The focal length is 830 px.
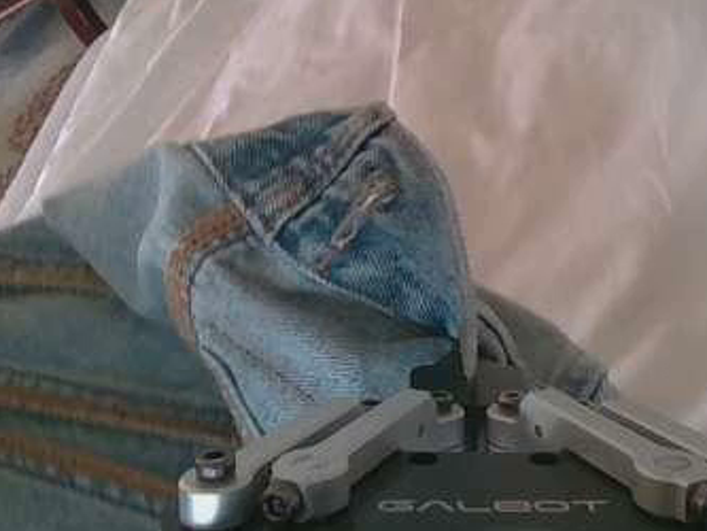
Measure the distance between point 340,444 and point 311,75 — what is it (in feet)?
1.807

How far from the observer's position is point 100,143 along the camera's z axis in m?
0.819

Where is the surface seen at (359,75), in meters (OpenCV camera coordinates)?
(0.005, -0.142, 0.617)

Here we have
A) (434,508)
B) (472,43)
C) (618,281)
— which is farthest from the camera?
(472,43)

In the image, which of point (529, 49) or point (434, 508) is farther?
point (529, 49)

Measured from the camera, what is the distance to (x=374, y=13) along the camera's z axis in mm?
653

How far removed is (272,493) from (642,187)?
0.331 meters

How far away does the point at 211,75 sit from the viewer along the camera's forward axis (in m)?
0.786

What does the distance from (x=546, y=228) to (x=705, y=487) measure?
32.0 cm

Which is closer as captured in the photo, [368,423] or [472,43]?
[368,423]

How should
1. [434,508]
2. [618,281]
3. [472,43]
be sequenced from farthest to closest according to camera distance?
1. [472,43]
2. [618,281]
3. [434,508]

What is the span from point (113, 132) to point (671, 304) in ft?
1.988

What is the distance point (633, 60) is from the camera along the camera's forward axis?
457mm

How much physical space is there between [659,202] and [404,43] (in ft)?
0.902

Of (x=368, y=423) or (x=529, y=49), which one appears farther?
(x=529, y=49)

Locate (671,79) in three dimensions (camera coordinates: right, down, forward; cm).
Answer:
(17.2, -10.0, 43.3)

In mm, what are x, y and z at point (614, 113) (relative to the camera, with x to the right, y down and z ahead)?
(143, -83, 444)

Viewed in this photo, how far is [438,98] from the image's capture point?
21.39 inches

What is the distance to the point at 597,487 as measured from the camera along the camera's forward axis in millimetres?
129

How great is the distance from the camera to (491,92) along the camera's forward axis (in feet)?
1.690

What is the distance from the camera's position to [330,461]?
0.424 ft

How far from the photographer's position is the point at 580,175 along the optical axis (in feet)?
1.424

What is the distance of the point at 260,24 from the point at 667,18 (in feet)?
1.406
